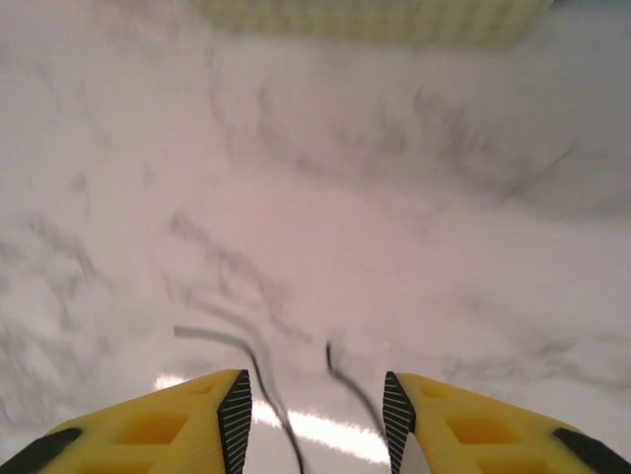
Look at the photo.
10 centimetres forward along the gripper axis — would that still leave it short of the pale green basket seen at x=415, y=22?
Yes.
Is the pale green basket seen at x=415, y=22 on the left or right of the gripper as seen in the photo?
Right.
